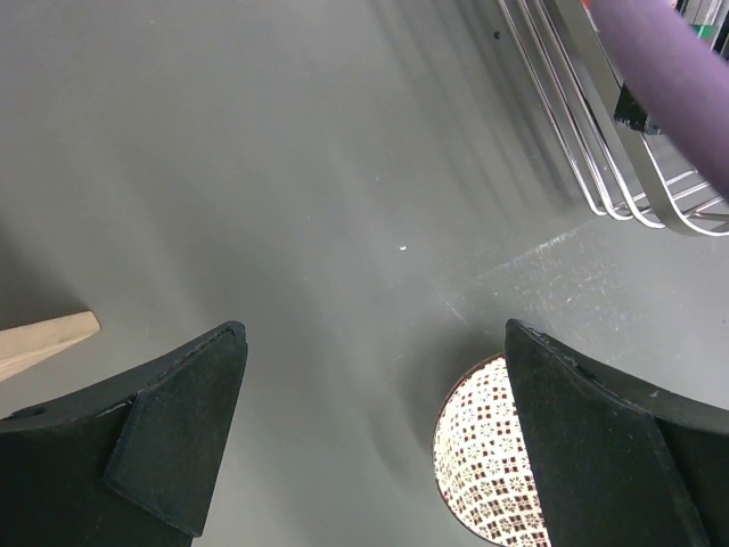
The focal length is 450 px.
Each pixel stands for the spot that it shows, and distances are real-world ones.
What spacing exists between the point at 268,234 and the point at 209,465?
19.6 centimetres

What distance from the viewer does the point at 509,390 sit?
0.974 feet

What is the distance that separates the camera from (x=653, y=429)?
69 millimetres

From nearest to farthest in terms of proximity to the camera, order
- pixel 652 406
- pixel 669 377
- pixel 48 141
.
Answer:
pixel 652 406
pixel 48 141
pixel 669 377

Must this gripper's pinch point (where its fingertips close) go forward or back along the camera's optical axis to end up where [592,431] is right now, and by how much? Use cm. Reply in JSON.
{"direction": "back", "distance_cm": 6.1}

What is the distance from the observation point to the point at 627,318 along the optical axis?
0.306m

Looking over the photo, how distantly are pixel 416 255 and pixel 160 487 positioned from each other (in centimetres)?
22.8

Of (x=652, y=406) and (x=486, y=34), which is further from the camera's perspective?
(x=486, y=34)

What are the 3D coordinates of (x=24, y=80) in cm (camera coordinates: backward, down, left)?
(-28.5, -12.6, 22.4)

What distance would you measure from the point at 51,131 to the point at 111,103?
1.70 inches

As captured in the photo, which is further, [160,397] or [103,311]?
[103,311]

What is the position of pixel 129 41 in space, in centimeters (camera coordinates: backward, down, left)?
(-28.6, -15.1, 15.7)

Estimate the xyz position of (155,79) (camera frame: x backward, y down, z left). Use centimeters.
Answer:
(-28.8, -12.7, 14.0)

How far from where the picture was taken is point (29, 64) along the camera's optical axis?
28.5cm

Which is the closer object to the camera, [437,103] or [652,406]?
[652,406]

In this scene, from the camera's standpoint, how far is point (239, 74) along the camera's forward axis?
0.949 ft

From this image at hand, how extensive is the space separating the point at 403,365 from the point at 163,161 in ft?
0.688

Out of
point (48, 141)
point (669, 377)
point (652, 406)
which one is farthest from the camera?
point (669, 377)

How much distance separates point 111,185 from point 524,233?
277 millimetres

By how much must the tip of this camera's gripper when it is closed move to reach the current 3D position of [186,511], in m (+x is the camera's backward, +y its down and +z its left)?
(0.046, 0.036, 0.044)

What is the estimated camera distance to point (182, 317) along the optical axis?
11.70 inches

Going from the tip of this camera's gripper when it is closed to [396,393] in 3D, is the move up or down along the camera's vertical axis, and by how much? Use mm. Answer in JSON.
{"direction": "down", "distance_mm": 63}

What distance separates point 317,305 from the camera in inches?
11.79

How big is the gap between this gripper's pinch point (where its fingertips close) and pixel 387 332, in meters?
0.154

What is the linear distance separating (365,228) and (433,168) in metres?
0.061

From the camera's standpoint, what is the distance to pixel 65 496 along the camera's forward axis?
0.065m

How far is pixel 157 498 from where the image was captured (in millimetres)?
90
